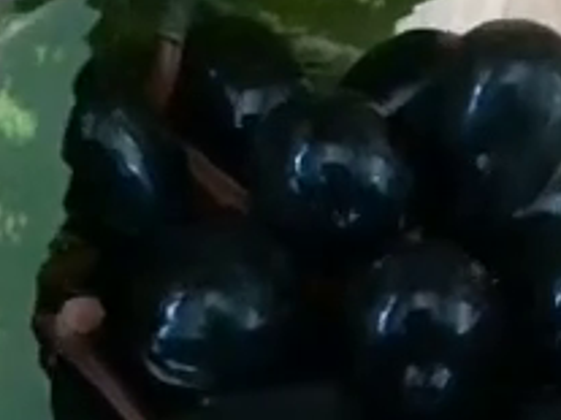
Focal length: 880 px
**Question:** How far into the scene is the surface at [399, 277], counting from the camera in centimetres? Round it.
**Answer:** 9

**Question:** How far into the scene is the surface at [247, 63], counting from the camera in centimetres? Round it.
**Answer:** 10

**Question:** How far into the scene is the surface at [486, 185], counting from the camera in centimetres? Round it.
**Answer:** 10

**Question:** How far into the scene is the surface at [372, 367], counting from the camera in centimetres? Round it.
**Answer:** 9

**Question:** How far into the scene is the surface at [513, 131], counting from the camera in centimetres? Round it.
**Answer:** 9

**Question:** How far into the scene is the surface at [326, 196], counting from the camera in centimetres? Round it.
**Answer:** 9

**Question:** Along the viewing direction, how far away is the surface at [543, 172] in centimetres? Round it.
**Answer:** 10

